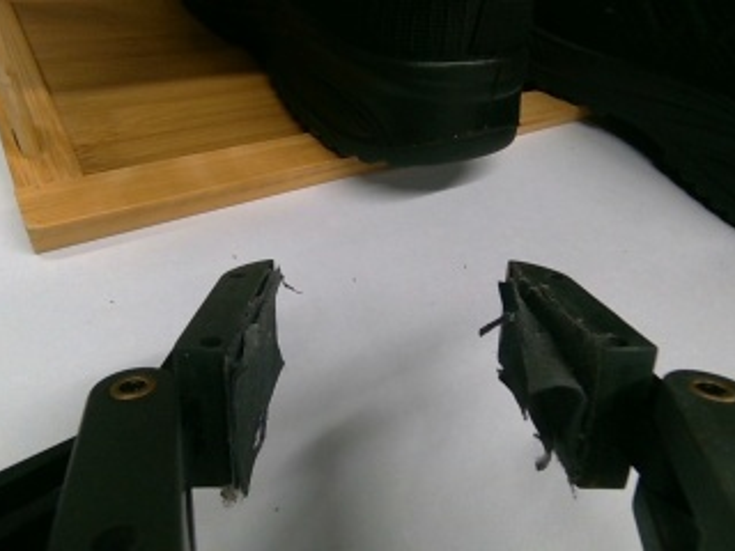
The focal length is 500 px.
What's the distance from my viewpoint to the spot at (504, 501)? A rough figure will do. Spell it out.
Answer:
one hundred twenty-six millimetres
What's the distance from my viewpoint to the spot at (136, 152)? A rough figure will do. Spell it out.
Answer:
one hundred seventy-eight millimetres
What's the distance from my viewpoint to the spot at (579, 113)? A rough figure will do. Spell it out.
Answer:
two hundred seventy-two millimetres
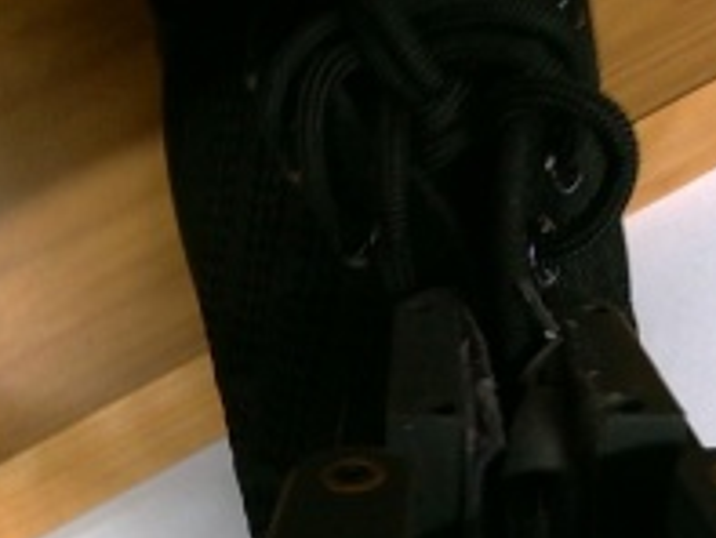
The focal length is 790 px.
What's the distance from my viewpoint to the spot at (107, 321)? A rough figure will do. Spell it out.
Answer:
two hundred nine millimetres
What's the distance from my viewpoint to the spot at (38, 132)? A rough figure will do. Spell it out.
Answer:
two hundred twenty-one millimetres
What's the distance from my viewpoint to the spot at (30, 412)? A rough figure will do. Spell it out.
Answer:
two hundred six millimetres
